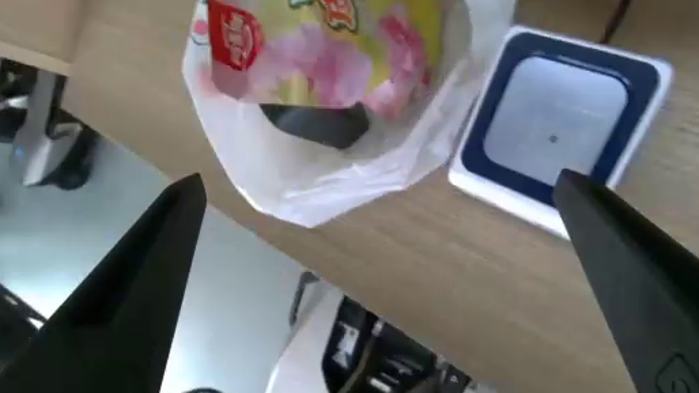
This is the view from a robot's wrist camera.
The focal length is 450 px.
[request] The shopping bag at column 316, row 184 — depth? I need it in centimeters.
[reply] I'd estimate 32.9 cm.
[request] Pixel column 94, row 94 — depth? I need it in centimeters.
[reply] I'd estimate 54.9 cm.
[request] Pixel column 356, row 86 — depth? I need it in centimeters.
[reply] I'd estimate 29.4 cm.
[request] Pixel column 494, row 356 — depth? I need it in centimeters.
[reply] I'd estimate 31.3 cm.
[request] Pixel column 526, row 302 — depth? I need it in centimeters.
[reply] I'd estimate 30.7 cm.
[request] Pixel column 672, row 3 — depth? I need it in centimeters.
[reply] I'd estimate 28.6 cm.
